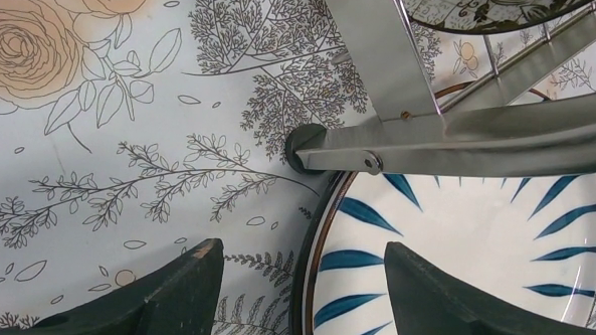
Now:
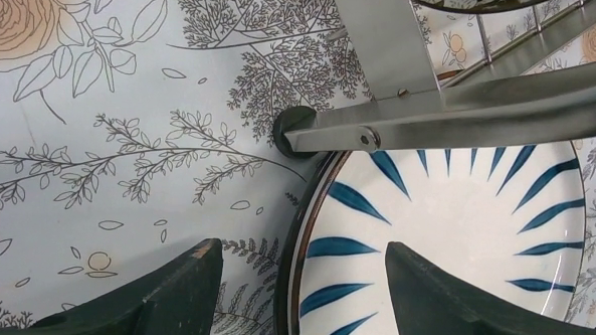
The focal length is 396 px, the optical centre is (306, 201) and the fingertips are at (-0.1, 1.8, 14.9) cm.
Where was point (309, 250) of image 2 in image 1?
[322, 262]
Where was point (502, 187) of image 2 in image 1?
[516, 194]
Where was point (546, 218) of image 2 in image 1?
[563, 224]
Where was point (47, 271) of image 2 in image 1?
[78, 288]
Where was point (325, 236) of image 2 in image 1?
[337, 250]
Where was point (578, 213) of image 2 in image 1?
out of view
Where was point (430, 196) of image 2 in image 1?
[442, 206]
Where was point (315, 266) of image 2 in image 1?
[328, 278]
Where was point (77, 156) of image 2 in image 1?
[103, 182]
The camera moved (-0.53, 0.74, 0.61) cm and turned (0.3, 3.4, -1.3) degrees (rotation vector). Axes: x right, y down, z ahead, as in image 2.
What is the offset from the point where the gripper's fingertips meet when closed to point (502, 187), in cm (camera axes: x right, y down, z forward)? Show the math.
Same point in image 1: (516, 194)
Lens distortion: small
With the camera's turn undone = (516, 194) rotated by (-0.3, -3.4, 1.3) degrees = (487, 201)
Shift in x = 487 - 502 = -15 px
Pixels from centre = 487 - 306 = 181 px
Depth = (focal length * move right - pixels from centre * move ahead) / shift = (396 * (-0.53) - 181 * 0.61) / (-15) = (-209.88 - 110.41) / (-15) = -320.29 / (-15) = 21.4 cm
Right of the camera = (x - centre x) * depth / focal length = (502 - 306) * 21.4 / 396 = 10.6 cm
Down from the camera = (y - centre y) * depth / focal length = (187 - 201) * 21.4 / 396 = -0.8 cm
From the fingertips = (right, down, depth) - fingertips = (10.6, -0.8, 21.4) - (-0.1, 1.8, 14.9) = (10.7, -2.6, 6.5) cm
Between the fingers? no
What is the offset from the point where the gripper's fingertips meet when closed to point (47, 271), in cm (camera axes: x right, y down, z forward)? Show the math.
Same point in image 1: (78, 288)
Lens distortion: small
With the camera's turn undone = (78, 288) rotated by (-0.3, -3.4, 1.3) degrees = (43, 288)
Shift in y = 288 - 271 = 17 px
Pixels from centre = 288 - 201 = 87 px
Depth = (focal length * move down - pixels from centre * move ahead) / shift = (396 * 0.74 - 87 * 0.61) / 17 = (293.04 - 53.07) / 17 = 239.97 / 17 = 14.1 cm
Right of the camera: about -9.4 cm
Down from the camera: about 2.5 cm
From the fingertips = (right, down, depth) - fingertips = (-9.4, 2.5, 14.1) - (-0.1, 1.8, 14.9) = (-9.3, 0.7, -0.8) cm
Between the fingers? no
